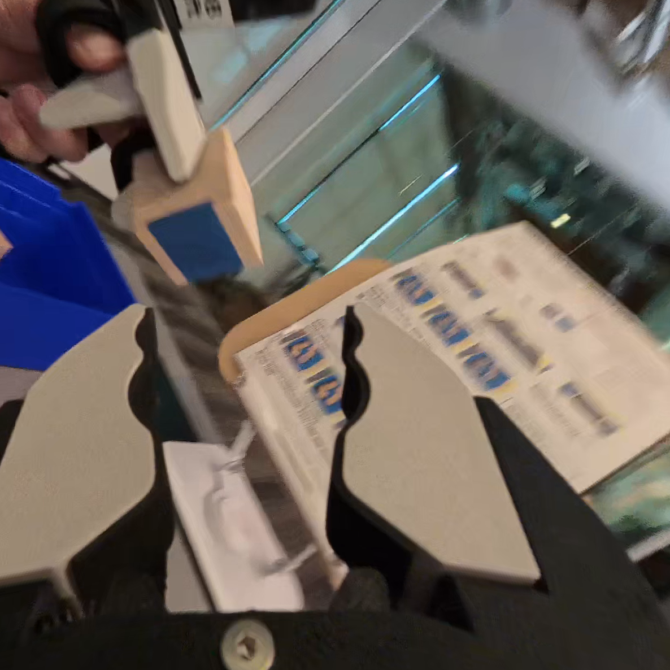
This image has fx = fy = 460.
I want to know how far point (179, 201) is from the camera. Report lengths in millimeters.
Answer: 149 millimeters
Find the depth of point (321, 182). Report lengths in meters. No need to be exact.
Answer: 4.58 meters
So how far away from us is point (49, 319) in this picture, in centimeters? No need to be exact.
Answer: 35 centimeters
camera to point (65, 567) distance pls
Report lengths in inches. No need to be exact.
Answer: 2 inches
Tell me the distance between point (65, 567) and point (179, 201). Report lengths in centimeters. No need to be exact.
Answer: 12 centimeters
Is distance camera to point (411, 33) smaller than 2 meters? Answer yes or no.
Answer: no
